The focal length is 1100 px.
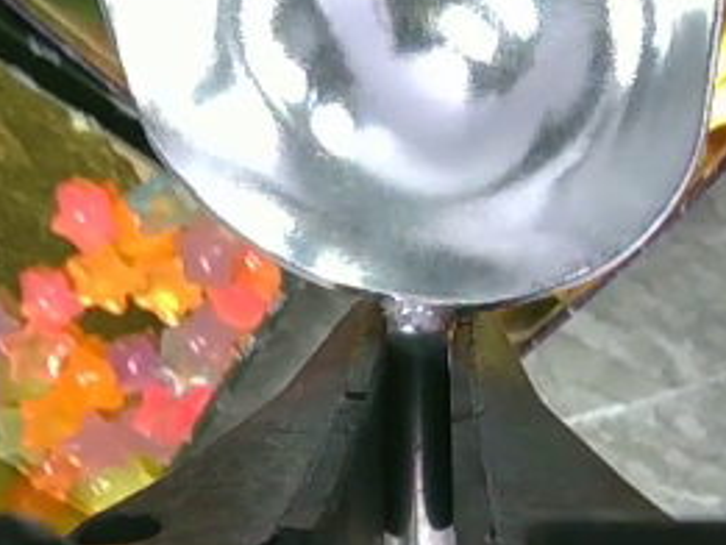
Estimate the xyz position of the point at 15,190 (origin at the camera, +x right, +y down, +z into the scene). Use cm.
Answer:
(-9.9, -2.4, 32.3)

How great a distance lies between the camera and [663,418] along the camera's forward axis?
0.304m

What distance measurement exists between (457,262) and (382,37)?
24mm

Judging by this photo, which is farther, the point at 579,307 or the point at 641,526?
the point at 579,307

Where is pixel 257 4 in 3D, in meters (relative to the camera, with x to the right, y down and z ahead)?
(-0.010, -0.025, 0.102)

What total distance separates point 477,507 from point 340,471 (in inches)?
0.51

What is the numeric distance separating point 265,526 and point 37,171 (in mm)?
258

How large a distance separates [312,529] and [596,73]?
48 millimetres

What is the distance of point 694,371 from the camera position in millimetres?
294

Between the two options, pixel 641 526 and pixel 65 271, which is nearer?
pixel 641 526

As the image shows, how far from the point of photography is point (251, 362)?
1.078ft

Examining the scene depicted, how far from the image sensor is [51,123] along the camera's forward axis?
307mm

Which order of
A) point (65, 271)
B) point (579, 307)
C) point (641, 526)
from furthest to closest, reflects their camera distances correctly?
1. point (65, 271)
2. point (579, 307)
3. point (641, 526)

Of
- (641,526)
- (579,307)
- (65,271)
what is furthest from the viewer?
(65,271)

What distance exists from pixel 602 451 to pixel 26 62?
0.188 metres

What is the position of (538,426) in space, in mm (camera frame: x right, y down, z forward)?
(16, 14, 100)

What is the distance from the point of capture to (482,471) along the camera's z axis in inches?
3.50

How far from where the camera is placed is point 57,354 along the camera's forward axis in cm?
34.5

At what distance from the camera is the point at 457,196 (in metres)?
0.106

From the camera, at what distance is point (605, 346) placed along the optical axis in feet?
0.980

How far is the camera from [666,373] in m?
0.297

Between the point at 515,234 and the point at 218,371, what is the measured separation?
226 mm
